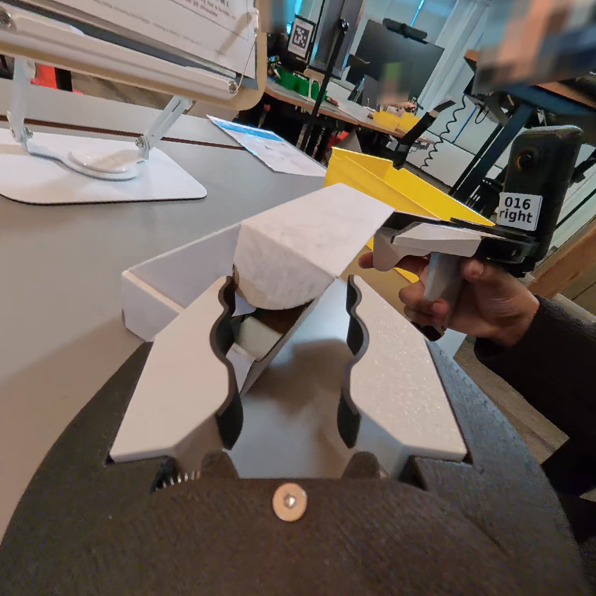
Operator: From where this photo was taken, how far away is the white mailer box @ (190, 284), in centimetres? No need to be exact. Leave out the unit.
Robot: 20
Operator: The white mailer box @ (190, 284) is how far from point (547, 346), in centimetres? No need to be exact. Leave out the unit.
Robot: 34
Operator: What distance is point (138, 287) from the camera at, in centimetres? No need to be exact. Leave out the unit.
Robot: 18
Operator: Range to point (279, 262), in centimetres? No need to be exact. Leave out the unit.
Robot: 13
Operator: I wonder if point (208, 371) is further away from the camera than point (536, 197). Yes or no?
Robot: No.
